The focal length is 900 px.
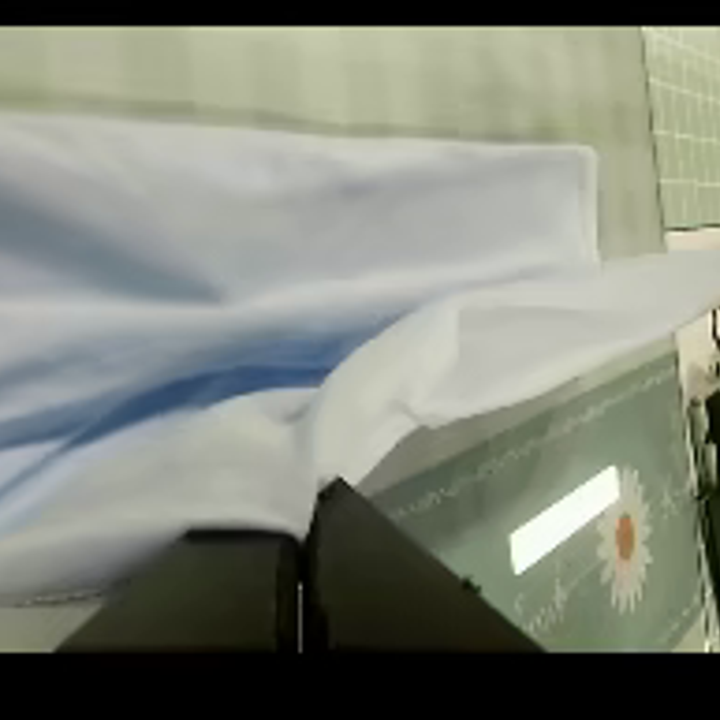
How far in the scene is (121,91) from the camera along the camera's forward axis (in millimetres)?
370

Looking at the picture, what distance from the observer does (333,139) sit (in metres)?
0.481

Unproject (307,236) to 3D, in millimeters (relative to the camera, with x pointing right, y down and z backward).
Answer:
(-27, -64, -463)

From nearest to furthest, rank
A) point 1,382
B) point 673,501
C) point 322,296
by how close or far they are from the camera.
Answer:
point 1,382, point 322,296, point 673,501

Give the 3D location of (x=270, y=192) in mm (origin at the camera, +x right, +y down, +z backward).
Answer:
(-44, -82, -437)

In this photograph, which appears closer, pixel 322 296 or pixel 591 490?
pixel 322 296

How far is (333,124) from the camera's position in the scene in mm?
483

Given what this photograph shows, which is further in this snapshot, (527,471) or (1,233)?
(527,471)

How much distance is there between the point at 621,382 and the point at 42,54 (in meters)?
0.577

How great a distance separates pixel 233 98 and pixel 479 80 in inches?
9.80

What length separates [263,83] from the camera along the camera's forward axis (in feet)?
1.442

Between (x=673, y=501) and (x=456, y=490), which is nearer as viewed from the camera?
(x=456, y=490)

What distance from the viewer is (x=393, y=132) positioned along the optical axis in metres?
0.529

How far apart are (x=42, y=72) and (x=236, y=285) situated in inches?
5.01

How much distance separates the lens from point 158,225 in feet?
1.244

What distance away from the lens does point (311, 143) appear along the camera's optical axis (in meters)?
0.466

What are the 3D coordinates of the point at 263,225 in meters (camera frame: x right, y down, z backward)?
(-0.047, -0.066, -0.435)

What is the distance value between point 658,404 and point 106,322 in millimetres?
623

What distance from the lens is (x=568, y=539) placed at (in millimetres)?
680

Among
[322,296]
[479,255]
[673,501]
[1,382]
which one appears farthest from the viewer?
[673,501]

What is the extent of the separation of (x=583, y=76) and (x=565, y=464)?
1.066ft

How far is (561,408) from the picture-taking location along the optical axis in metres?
0.684

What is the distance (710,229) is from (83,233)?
82.4cm
